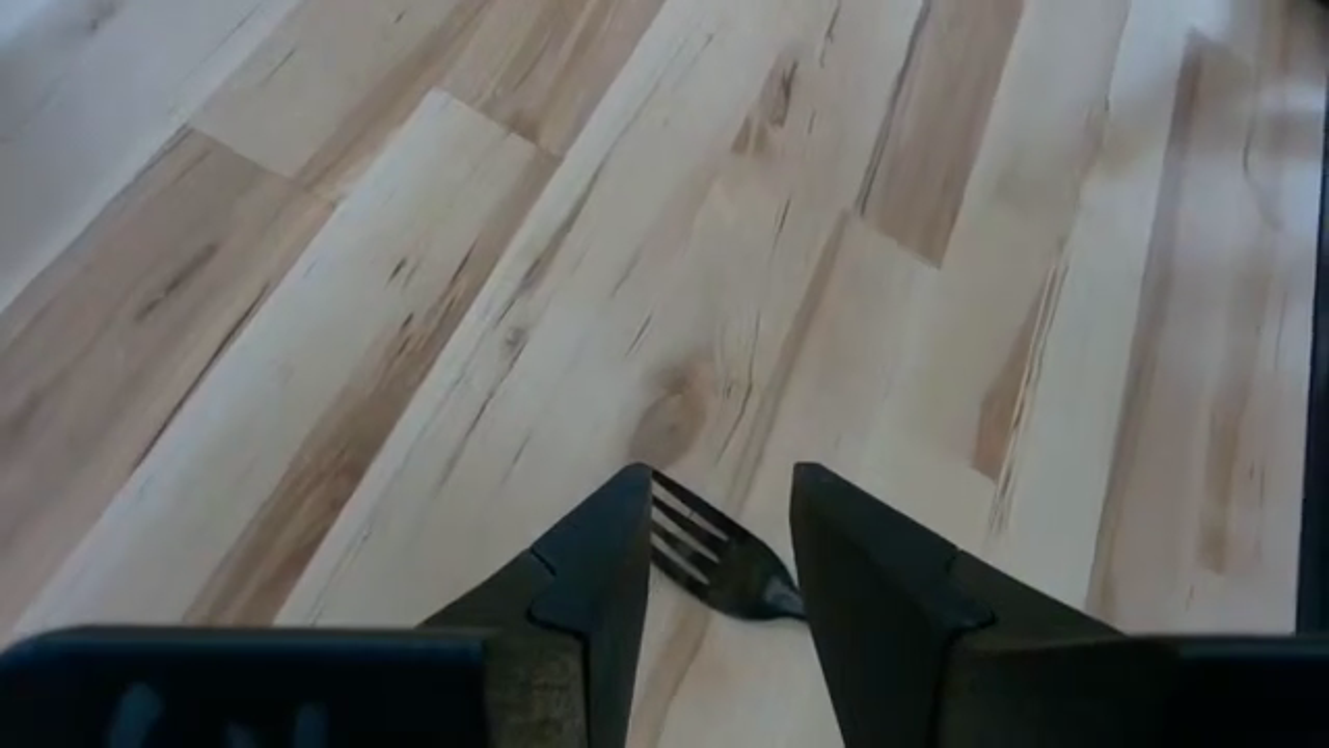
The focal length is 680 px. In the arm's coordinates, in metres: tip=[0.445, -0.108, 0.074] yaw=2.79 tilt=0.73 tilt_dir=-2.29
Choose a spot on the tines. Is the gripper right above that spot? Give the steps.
Tines: at (692, 535)
Going straight down, the gripper lands at: (617, 541)
Offset right in the image: about 0.021 m
Offset up in the image: about 0.003 m
Image right, in the arm's axes = (cos(yaw), sin(yaw)) = (cos(2.79), sin(2.79)) = (-0.939, 0.344)
Image up, in the arm's axes = (-sin(yaw), cos(yaw)) = (-0.344, -0.939)
Move = offset right * image right + offset up * image up = 0.021 * (-0.939, 0.344) + 0.003 * (-0.344, -0.939) = (-0.021, 0.004) m
Target = tip + move = (0.445, -0.108) + (-0.021, 0.004) = (0.424, -0.104) m
Length of the move = sqrt((-0.021)^2 + 0.004^2) = 0.021 m
Lined up (within 0.02 m)? 0.021 >= 0.02, so no
